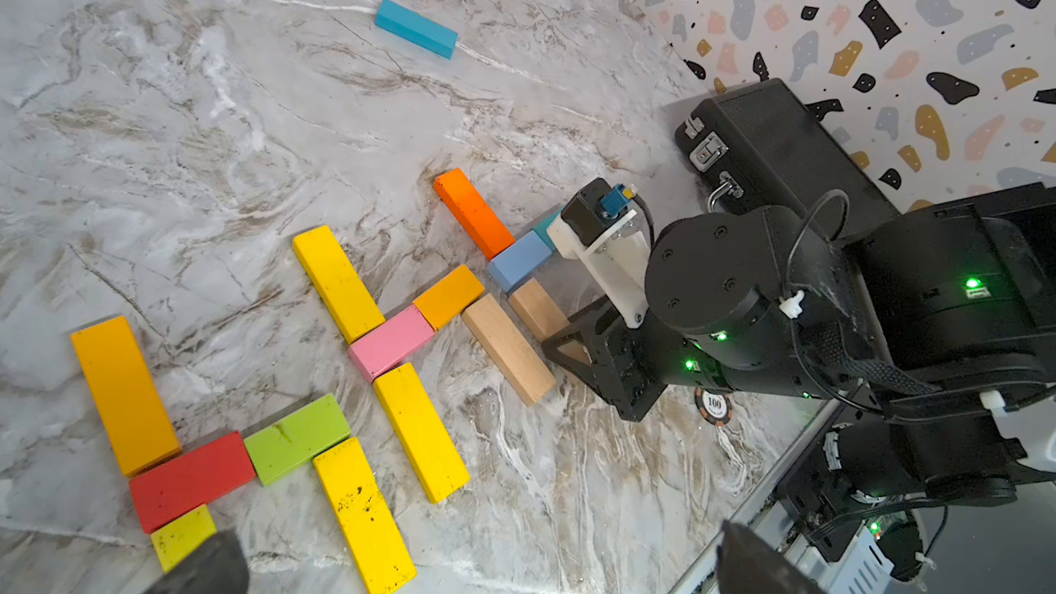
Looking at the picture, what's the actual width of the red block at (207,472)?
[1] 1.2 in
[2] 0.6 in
1
